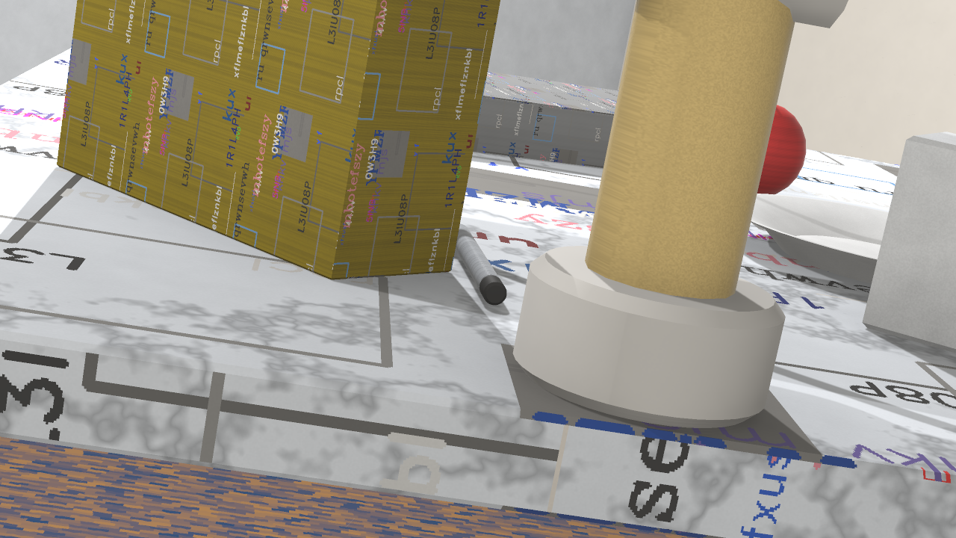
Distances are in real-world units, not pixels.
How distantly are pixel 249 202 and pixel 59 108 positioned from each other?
0.259 metres

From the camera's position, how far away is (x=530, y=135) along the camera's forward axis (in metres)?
0.915

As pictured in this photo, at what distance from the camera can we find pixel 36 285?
47.8 cm

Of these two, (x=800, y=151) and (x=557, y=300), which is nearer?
(x=557, y=300)

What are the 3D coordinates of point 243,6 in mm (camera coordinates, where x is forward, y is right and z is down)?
(573, -84, -94)

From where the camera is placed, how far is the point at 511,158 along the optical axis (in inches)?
35.81

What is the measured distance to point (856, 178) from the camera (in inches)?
43.67

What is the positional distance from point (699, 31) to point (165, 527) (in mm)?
1894

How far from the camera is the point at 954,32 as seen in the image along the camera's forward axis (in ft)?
11.933

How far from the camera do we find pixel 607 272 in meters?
0.464

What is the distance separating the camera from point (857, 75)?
3.866 meters

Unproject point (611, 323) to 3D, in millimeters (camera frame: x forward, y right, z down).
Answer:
(446, 37, 15)

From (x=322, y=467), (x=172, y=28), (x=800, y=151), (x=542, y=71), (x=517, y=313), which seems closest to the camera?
(x=322, y=467)

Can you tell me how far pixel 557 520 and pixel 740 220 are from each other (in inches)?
82.60

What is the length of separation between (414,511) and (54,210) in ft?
6.268

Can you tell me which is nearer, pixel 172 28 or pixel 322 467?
pixel 322 467

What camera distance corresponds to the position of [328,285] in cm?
54.2
